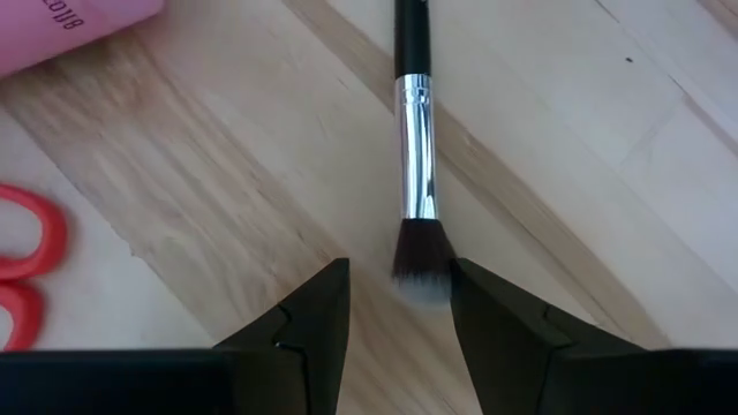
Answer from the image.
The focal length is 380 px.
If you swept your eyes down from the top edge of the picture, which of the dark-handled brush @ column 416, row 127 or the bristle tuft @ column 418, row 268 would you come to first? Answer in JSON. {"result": "the dark-handled brush"}
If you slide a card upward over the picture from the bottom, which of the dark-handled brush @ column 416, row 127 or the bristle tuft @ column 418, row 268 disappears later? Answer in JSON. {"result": "the dark-handled brush"}
